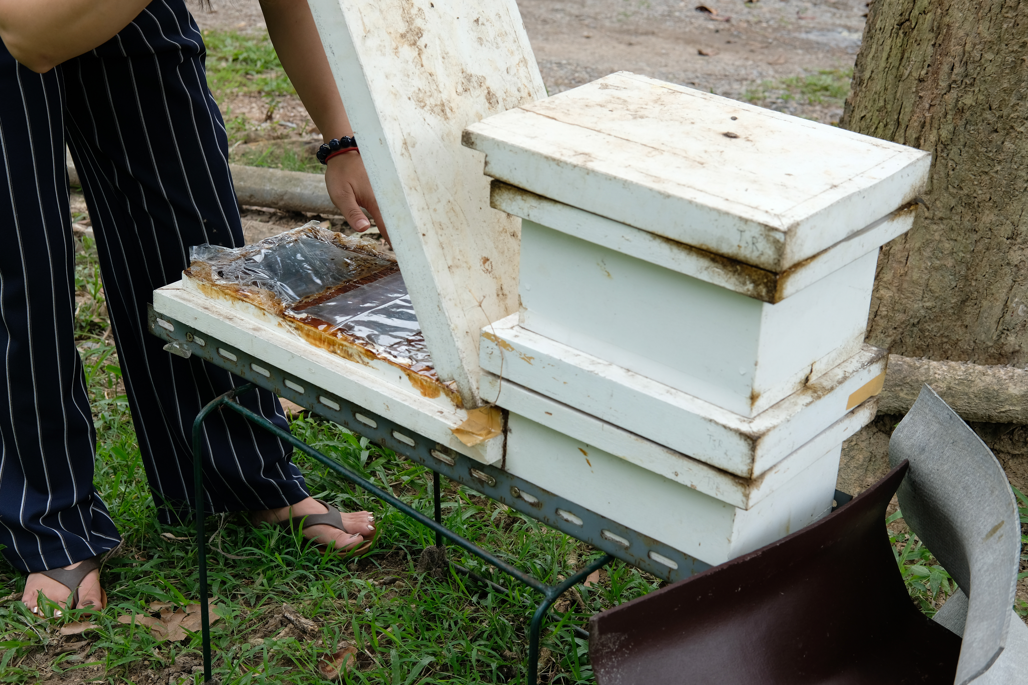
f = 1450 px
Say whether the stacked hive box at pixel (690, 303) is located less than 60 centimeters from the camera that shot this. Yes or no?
No.
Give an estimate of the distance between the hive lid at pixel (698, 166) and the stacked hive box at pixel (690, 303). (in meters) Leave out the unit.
0.14
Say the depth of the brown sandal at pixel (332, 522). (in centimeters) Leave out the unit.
235
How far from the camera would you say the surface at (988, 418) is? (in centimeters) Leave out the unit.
228
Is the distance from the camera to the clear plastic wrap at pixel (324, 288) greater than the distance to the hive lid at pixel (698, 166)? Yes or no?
Yes.
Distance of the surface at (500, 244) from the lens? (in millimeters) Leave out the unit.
1649
